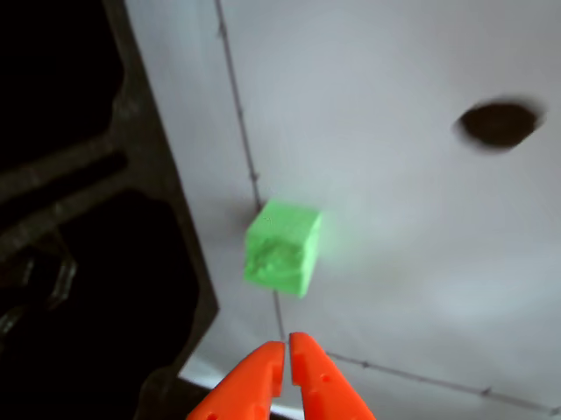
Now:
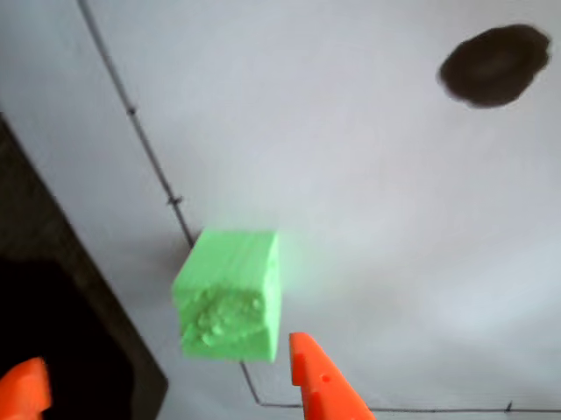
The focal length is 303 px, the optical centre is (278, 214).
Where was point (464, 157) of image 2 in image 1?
[468, 184]
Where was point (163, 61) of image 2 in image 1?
[268, 85]
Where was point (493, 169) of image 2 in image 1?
[489, 196]
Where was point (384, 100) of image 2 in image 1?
[416, 135]
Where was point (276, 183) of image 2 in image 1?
[328, 178]
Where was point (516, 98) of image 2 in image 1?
[512, 148]
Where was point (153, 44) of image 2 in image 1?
[264, 72]
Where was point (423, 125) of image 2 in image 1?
[442, 157]
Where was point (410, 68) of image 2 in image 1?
[438, 117]
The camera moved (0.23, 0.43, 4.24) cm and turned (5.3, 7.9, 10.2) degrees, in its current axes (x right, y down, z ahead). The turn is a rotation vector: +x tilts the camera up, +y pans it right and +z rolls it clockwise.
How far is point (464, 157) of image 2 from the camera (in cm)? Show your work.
In image 1: (468, 184)
Lens distortion: small
Corrected for the turn = (468, 184) rotated by (-5.3, -7.9, -10.2) degrees = (408, 186)
Disparity in x = 408 - 464 = -56 px
Pixels from centre = 408 - 278 = 130 px
Depth = (focal length * move right - pixels from centre * move ahead) / disparity = (303 * 0.23 - 130 * 4.24) / (-56) = (69.69 - 551.2) / (-56) = -481.51 / (-56) = 8.6 cm
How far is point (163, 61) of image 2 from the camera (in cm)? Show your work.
In image 1: (268, 85)
Lens distortion: small
Corrected for the turn = (268, 85) rotated by (-5.3, -7.9, -10.2) degrees = (207, 122)
Disparity in y = 122 - 61 = 61 px
Pixels from centre = 122 - 214 = -92 px
Depth = (focal length * move down - pixels from centre * move ahead) / disparity = (303 * 0.43 - (-92) * 4.24) / 61 = (130.29 - (-390.08)) / 61 = 520.37 / 61 = 8.5 cm
